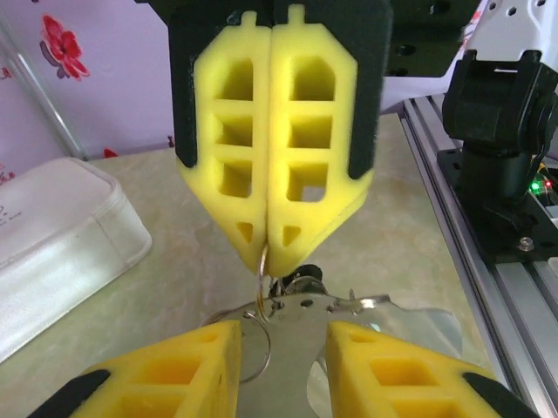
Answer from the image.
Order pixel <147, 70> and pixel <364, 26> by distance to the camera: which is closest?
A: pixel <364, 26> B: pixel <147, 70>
A
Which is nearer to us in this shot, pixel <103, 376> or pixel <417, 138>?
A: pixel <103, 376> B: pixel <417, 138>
A
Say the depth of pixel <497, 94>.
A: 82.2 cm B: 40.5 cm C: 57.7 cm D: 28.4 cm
D
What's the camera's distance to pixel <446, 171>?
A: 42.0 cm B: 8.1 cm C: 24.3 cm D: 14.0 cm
A
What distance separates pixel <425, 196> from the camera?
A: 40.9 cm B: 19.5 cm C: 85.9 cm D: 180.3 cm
A
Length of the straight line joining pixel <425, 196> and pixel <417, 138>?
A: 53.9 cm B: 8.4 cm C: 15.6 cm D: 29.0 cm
C
